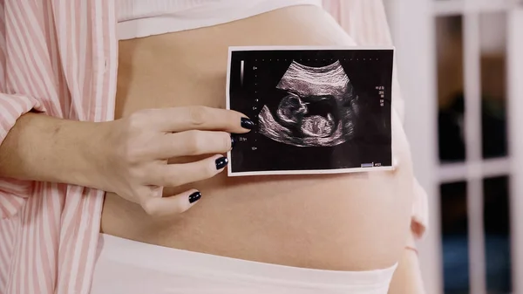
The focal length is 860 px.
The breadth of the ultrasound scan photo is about 13 centimeters.
